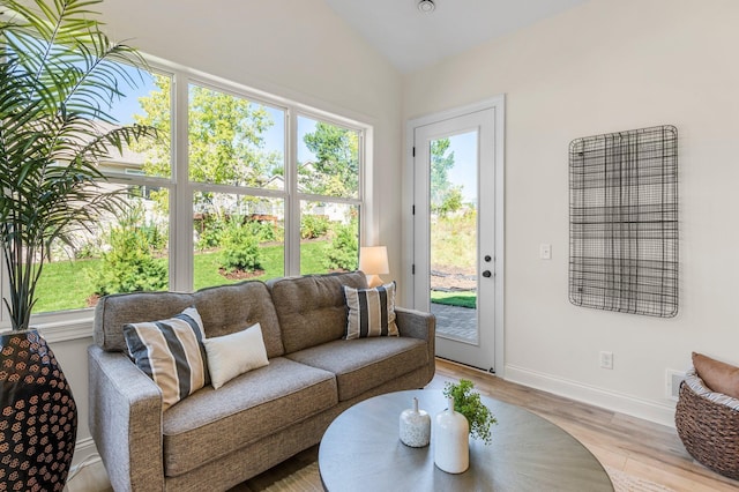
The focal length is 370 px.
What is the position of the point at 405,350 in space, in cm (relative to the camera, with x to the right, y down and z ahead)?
(25, 71, 253)

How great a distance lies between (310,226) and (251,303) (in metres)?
1.10

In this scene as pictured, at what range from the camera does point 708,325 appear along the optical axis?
2.33 meters

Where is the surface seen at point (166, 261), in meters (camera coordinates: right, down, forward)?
(-1.32, 0.10, 2.44)

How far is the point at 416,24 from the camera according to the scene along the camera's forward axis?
129 inches

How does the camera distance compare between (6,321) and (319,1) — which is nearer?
(6,321)

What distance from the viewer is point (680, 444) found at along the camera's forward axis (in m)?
2.21

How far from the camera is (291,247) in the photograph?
3.14m

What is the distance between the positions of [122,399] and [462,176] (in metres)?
3.04

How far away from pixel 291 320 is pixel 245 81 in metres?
1.75

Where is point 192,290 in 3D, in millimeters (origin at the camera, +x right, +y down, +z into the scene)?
(-1203, 302, 2533)

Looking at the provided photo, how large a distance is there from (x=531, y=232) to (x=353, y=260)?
1.65 m

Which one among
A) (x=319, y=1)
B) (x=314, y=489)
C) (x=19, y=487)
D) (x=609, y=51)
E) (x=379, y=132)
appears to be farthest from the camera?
(x=379, y=132)

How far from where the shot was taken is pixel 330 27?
3.30 meters

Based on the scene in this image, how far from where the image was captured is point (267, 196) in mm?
2973

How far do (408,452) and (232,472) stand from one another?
0.84 metres

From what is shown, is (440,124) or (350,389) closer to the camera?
(350,389)

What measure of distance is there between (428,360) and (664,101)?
237 centimetres

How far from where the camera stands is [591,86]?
275cm

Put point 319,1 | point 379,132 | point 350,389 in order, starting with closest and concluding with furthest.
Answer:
point 350,389
point 319,1
point 379,132

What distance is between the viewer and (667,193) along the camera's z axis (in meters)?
2.44

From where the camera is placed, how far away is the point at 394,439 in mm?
1422

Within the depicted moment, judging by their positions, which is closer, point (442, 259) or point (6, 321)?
point (6, 321)
